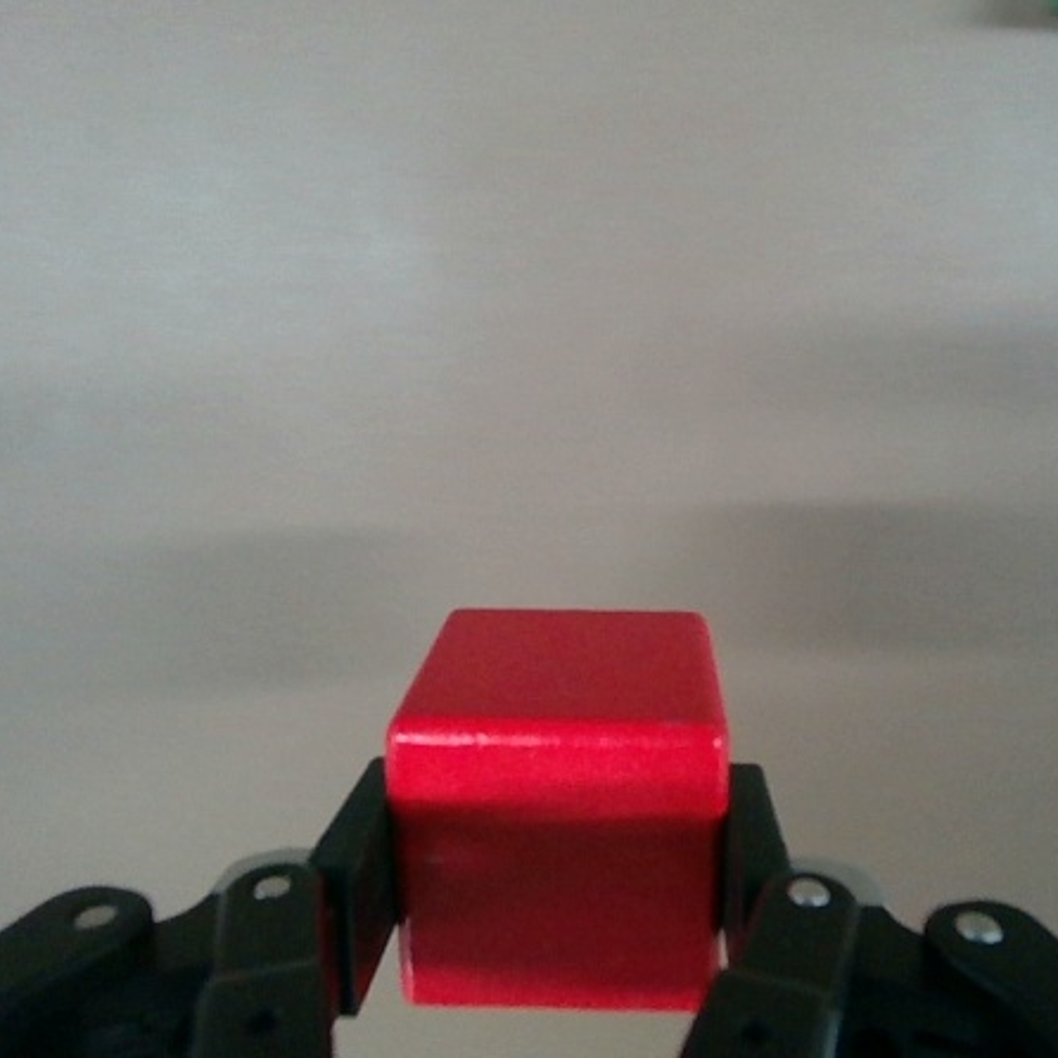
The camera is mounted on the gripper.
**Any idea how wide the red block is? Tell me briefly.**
The red block is roughly 49 millimeters across.

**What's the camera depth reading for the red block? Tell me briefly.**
In camera coordinates, the red block has a depth of 132 millimeters.

